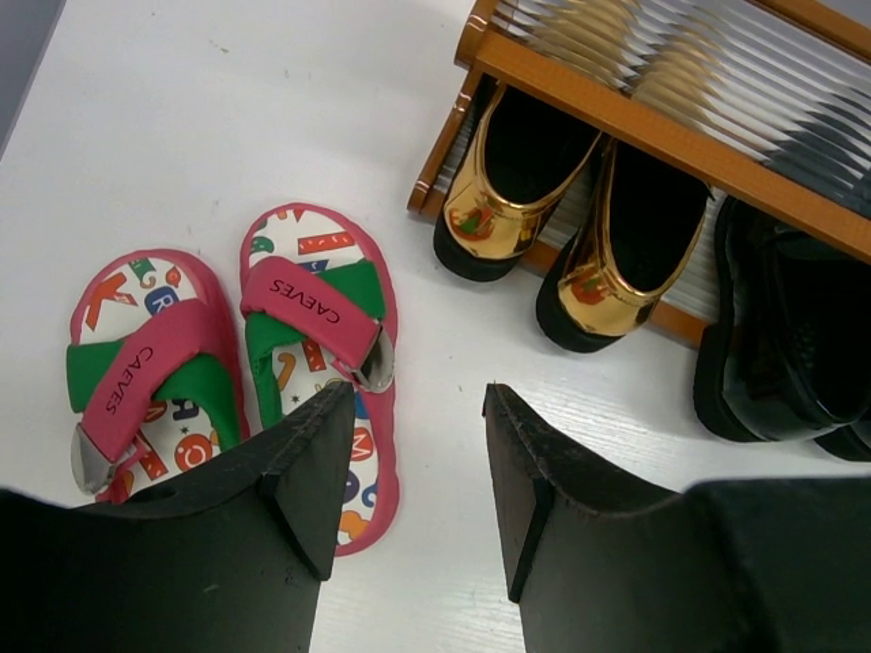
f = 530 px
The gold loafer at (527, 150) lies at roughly 35 cm from the camera.
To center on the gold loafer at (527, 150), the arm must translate right.
